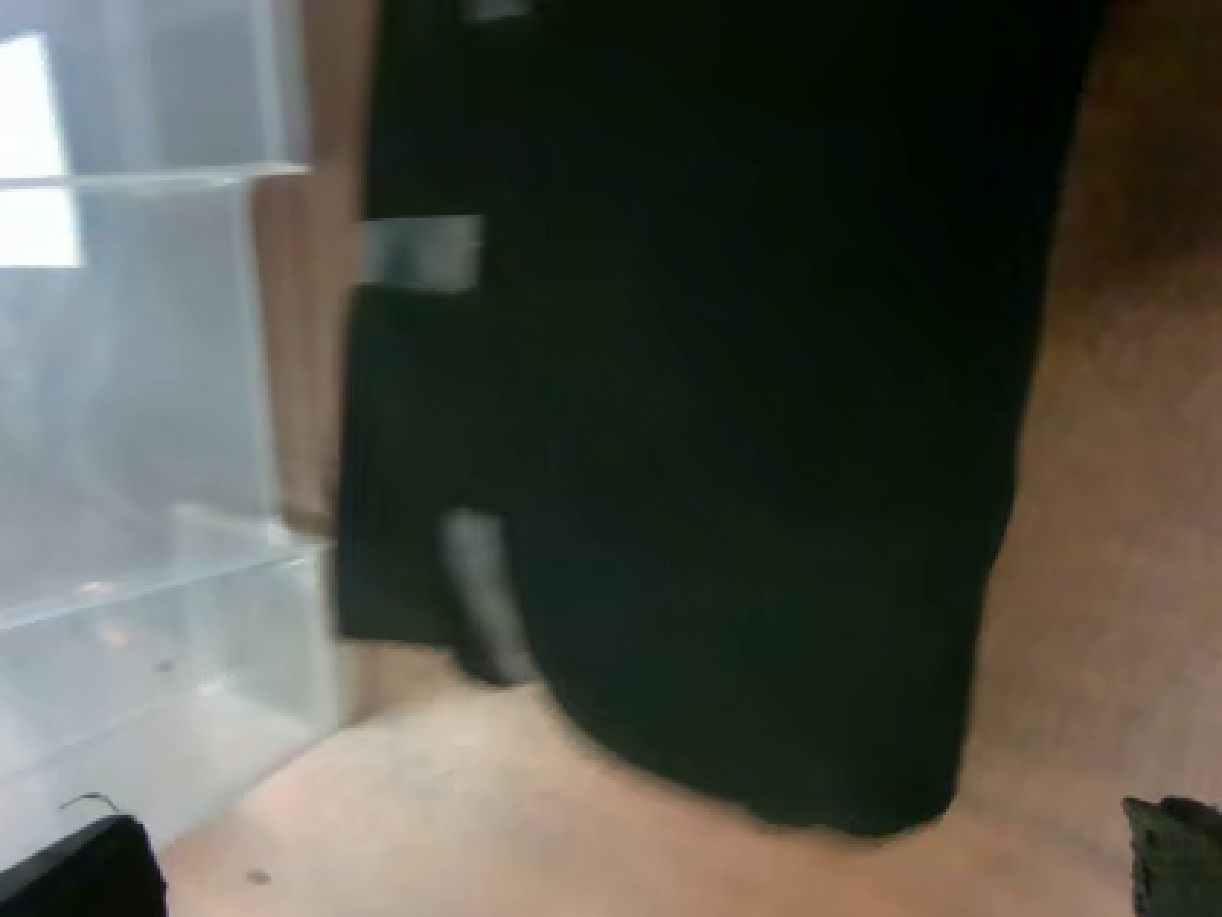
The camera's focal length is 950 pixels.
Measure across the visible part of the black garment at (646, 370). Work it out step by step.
Actual size ≈ 12.5 cm
Edges: (353, 330), (1019, 422)
Apparent size = √((1019 - 353)² + (422 - 330)²) = 672 px
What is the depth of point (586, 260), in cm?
14.8
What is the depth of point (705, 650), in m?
0.16
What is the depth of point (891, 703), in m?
0.15
